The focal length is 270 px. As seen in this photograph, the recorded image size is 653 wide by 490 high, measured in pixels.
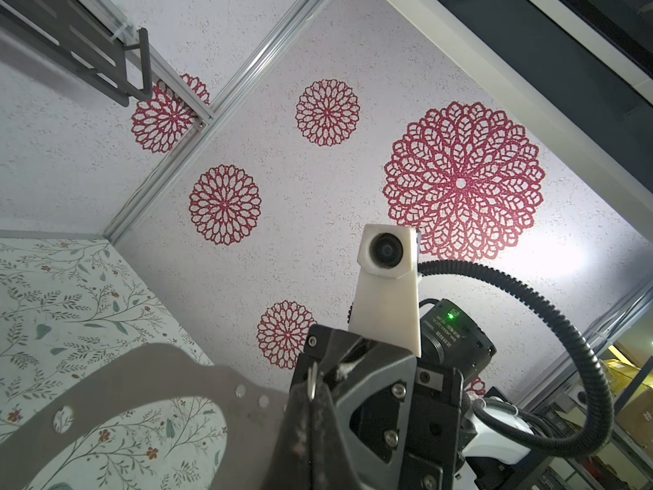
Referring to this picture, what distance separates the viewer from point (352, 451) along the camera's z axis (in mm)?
119

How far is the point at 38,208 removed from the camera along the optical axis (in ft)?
1.742

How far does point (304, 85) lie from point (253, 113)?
156 millimetres

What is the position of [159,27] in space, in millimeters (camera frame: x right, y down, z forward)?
(-309, -376, 484)

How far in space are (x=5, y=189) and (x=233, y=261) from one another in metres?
0.452

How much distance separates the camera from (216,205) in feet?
2.454

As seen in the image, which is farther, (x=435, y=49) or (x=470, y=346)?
(x=435, y=49)

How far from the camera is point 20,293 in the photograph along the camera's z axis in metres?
0.417

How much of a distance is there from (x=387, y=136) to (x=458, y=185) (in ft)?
0.699

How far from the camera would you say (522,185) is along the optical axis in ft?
2.308

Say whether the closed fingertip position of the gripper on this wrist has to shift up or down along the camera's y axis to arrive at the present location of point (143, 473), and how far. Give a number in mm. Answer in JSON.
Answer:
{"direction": "down", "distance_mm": 259}

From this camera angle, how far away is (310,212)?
735 millimetres

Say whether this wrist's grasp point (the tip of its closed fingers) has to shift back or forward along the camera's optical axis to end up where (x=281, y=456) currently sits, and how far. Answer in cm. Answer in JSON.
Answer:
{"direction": "back", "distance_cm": 2.8}

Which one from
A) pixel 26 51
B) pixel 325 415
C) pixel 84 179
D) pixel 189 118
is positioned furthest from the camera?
pixel 189 118

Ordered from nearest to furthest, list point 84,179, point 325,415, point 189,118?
point 325,415 → point 84,179 → point 189,118

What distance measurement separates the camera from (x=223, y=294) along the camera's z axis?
74.6 centimetres

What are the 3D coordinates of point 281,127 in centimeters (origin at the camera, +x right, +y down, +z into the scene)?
(-12.6, -29.9, 73.8)

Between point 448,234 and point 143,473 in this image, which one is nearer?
point 143,473

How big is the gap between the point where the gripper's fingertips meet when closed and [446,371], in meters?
0.113

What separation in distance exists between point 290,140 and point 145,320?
0.544 metres

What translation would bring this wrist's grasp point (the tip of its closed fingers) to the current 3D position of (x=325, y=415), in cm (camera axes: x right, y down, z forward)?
(0.7, -0.5, -1.7)

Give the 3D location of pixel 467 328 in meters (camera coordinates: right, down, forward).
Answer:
(0.114, 0.064, 0.233)

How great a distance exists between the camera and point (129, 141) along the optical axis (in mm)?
601

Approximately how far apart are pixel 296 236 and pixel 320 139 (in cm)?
25.3

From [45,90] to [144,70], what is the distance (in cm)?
16.3

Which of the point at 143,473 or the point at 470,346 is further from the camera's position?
the point at 143,473

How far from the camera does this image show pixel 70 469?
32.0cm
